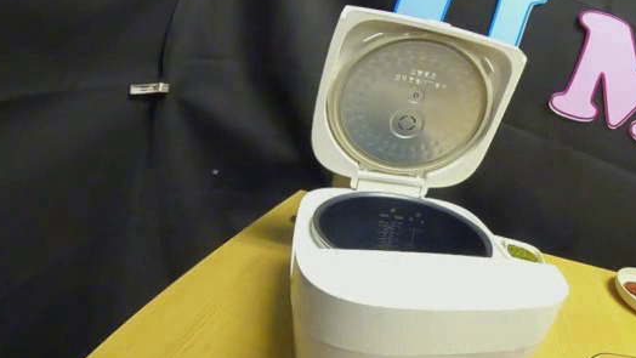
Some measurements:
Is the open rice cooker seen at <420, 308> more than 11 cm from where the picture was taken? (yes/no)
Answer:
yes
What distance separates the surface at <128, 221> from the camera? I need it in centimetres. Use a full sentence.
Answer:
Relative to the camera, the surface at <128, 221> sits at a depth of 89.9 cm.
So how much further back is the surface at <171, 92> than the surface at <600, 45>, then? I need it in centimetres. Use a full sentence.
Answer:
Taking the surface at <600, 45> as the reference, the surface at <171, 92> is farther away by 27.6 cm.
For this image, is the camera closer to the surface at <216, 347> or not, when compared with the surface at <611, 90>? (yes/no)
Answer:
yes
